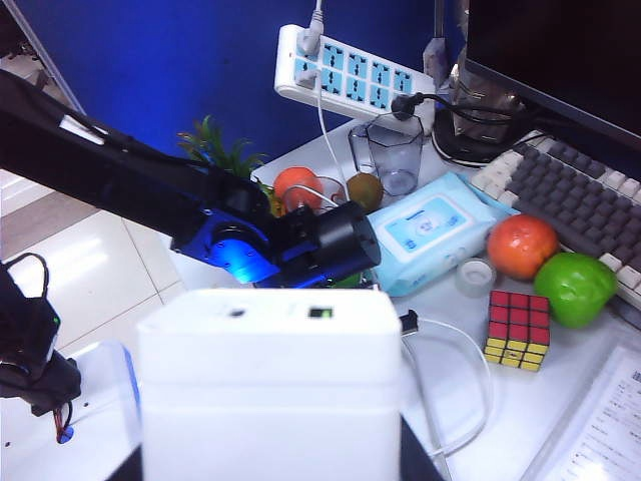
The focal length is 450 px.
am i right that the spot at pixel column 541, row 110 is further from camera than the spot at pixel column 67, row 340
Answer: No
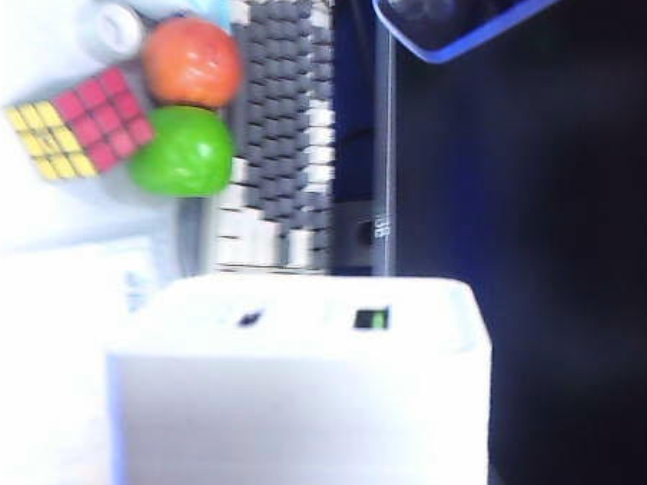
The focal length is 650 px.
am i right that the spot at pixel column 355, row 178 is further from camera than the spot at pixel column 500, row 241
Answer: Yes
